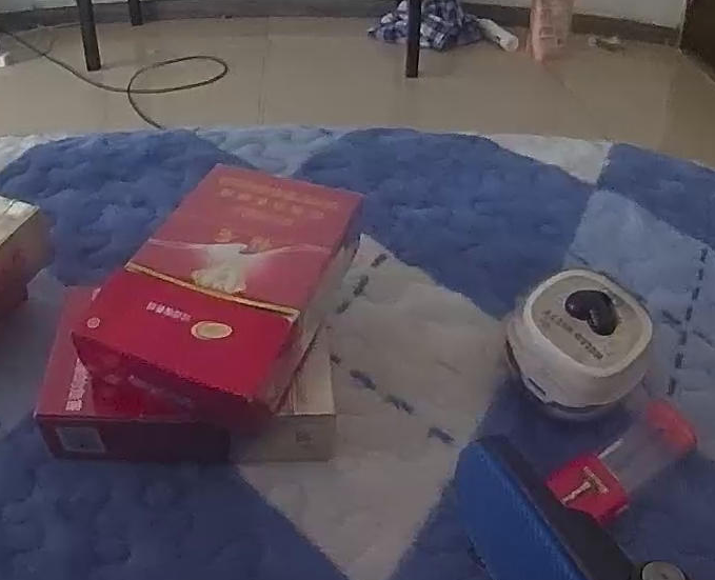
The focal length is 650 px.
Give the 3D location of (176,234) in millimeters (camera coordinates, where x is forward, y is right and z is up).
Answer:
(210, -60, 19)

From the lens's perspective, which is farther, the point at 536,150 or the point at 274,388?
the point at 536,150

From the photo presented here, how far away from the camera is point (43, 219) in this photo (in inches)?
8.57

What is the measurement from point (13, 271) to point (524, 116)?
163.7 cm

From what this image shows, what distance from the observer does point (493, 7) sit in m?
2.11

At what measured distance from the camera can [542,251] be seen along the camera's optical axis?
0.28 m

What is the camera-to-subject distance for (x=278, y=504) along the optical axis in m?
0.20

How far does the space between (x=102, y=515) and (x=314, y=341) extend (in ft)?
0.29

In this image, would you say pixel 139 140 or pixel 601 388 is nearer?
pixel 601 388

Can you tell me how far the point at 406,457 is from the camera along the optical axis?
21.1cm

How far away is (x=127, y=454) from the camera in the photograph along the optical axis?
197 millimetres

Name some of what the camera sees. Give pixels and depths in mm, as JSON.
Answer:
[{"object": "red cap", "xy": [646, 444], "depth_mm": 210}, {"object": "white round jar", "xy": [582, 346], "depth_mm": 204}]

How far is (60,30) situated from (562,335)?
87.81 inches

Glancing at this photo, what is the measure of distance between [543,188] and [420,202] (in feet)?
0.21

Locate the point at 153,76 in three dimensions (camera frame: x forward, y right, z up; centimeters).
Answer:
(170.7, -56.5, 61.1)

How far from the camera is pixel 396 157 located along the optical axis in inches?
12.78

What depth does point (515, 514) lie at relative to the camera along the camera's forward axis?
0.314 ft

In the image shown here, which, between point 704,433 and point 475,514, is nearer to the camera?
point 475,514
